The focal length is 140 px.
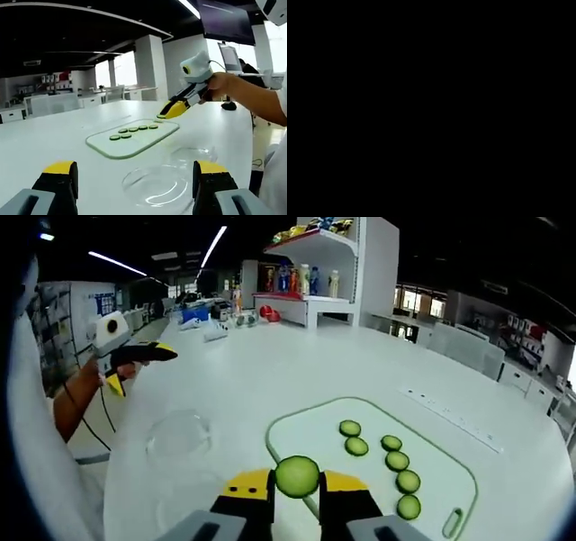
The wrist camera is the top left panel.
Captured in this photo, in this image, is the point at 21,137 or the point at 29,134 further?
the point at 29,134

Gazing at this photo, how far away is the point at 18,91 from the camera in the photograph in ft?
14.419

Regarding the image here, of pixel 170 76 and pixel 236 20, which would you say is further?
pixel 170 76

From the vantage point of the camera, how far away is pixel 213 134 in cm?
36.0

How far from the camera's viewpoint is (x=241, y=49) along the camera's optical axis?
3.284 m

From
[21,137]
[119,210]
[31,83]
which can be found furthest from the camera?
[31,83]

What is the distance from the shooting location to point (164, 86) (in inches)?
189.64

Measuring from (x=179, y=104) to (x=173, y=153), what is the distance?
114 millimetres

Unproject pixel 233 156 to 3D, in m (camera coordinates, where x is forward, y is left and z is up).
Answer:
(0.232, -0.187, -0.107)

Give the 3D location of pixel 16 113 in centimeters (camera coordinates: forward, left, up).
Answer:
(151.5, 199.1, -15.1)

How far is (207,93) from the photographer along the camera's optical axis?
14.61 inches

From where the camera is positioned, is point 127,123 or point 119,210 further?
point 127,123

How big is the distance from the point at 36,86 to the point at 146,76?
4980 mm

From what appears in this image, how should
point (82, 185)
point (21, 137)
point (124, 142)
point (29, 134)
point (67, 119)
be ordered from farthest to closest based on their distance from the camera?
point (67, 119) > point (29, 134) > point (21, 137) > point (124, 142) > point (82, 185)

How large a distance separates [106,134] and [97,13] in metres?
3.445

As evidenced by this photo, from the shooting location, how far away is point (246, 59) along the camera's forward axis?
3.262 metres

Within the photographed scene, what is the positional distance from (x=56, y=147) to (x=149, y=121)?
14.36 inches

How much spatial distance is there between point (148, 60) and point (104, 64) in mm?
2234

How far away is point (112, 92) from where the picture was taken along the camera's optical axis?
9.537ft

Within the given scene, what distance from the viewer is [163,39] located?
4996 mm

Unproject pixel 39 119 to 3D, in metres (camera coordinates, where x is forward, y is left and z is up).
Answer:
(0.755, 0.710, -0.102)

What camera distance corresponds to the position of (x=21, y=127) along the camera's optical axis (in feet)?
1.817

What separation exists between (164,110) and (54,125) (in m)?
0.561
